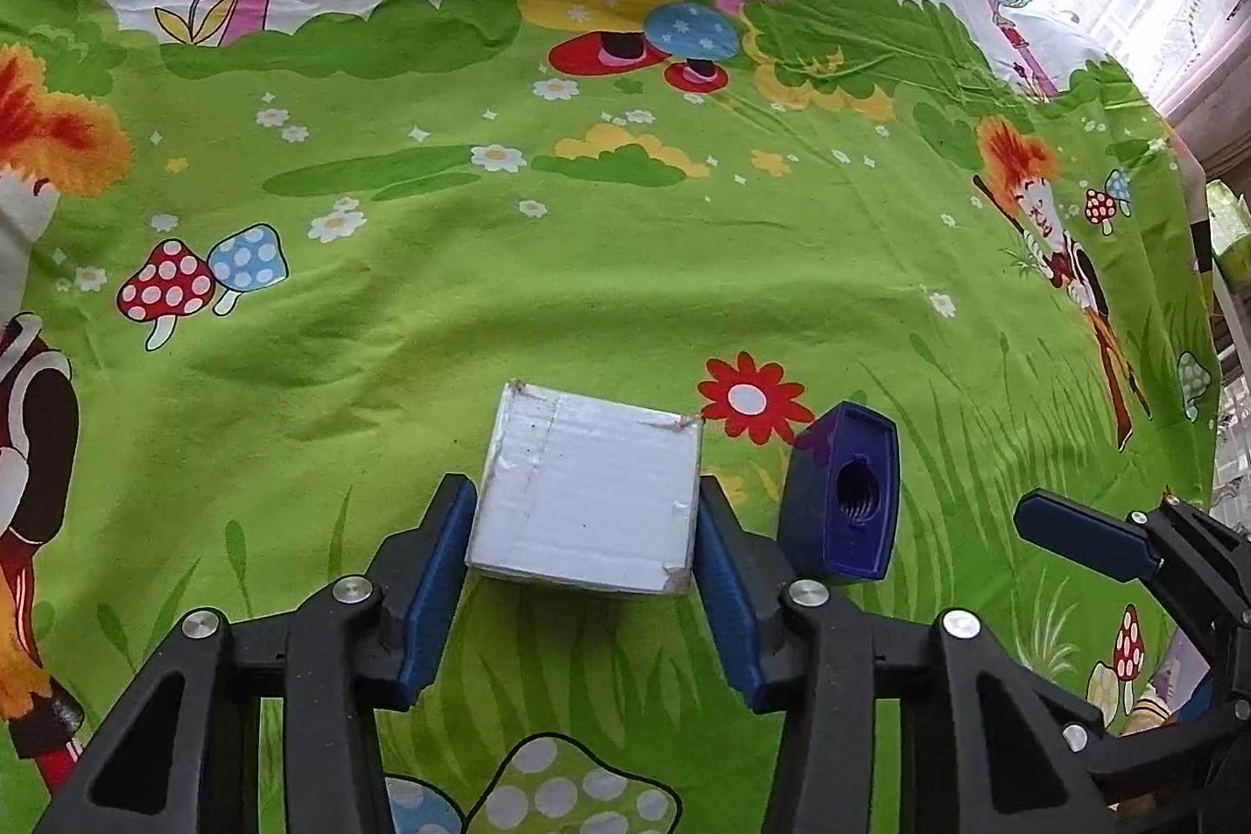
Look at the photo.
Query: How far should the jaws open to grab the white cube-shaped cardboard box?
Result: About 0.043 m
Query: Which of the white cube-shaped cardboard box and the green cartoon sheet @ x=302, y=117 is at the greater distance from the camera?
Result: The green cartoon sheet
